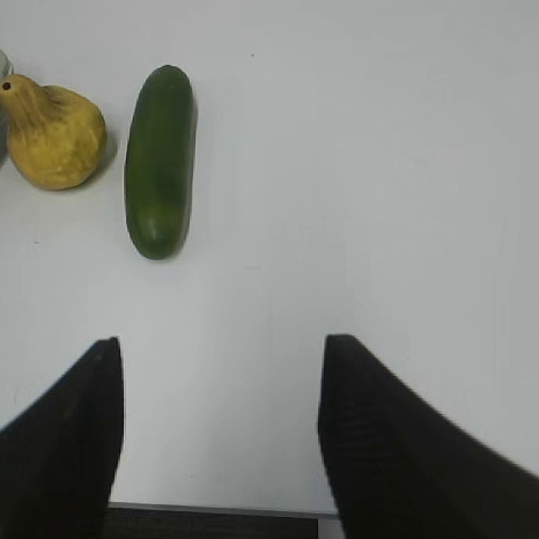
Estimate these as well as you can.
### If a marble started at the cucumber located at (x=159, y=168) and rolled straight toward the right edge of the photo, would it cross the photo's centre line?
yes

### If the camera swivels sideways, in which direction, right or left, does the cucumber get centred before it is lost?
left

